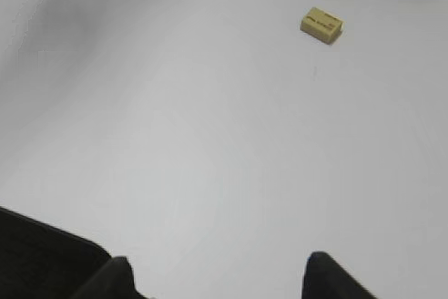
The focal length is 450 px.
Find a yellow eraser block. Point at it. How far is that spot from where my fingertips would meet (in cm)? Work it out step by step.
Where the fingertips would meet: pixel (220, 289), depth ≈ 12.1 cm
Yellow eraser block: pixel (319, 25), depth ≈ 39.7 cm
Forward = object depth - fingertip depth = 39.7 - 12.1 = 27.6 cm
Right of the fingertips ≈ 8.4 cm
Down from the fingertips ≈ -17.6 cm
Straight-line distance = sqrt(forward^2 + right^2 + down^2) = sqrt(27.6^2 + 8.4^2 + (-17.6)^2) = 33.8 cm
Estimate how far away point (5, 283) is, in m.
1.021
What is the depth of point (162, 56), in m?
0.401
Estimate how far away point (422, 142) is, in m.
0.356
